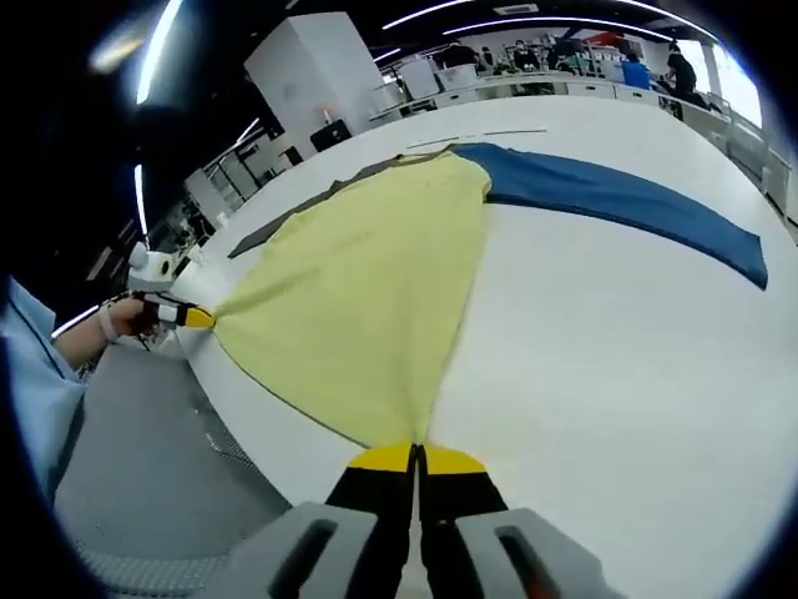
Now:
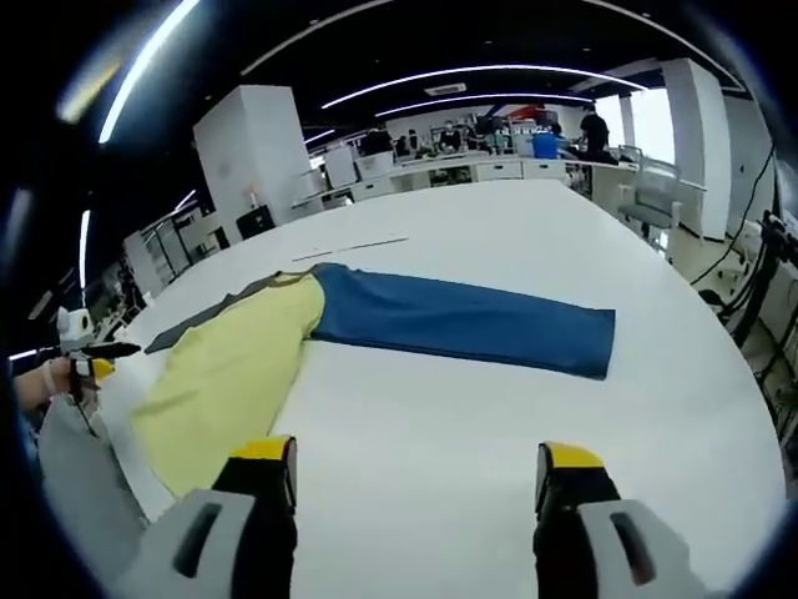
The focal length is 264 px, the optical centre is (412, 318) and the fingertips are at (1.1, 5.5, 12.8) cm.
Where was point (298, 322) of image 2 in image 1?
[467, 187]
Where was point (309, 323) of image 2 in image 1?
[483, 188]
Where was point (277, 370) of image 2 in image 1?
[457, 229]
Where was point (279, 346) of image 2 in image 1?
[447, 209]
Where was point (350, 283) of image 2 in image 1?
[509, 158]
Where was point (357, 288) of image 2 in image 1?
[521, 162]
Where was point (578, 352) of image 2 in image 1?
[746, 260]
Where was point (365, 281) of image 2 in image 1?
[526, 157]
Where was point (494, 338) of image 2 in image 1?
[683, 226]
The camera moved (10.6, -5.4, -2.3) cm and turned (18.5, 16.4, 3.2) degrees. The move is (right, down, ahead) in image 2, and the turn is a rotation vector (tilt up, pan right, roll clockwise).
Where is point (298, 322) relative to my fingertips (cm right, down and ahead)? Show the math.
Match in image 1: (467, 187)
Lens distortion: too large to triangulate
Depth ≈ 29.1 cm
Right of the camera ≈ -13.4 cm
Down from the camera ≈ 0.5 cm
From the fingertips = (right, down, depth) - fingertips = (-13.4, 0.5, 29.1) - (1.1, 5.5, 12.8) = (-14.5, -5.0, 16.3) cm
Between the fingers? no
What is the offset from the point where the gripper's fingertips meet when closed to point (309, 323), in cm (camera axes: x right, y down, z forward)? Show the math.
Match in image 1: (483, 188)
Lens distortion: too large to triangulate
Depth ≈ 28.4 cm
Right of the camera ≈ -11.6 cm
Down from the camera ≈ 0.7 cm
From the fingertips = (right, down, depth) - fingertips = (-11.6, 0.7, 28.4) - (1.1, 5.5, 12.8) = (-12.7, -4.8, 15.6) cm
Between the fingers? no
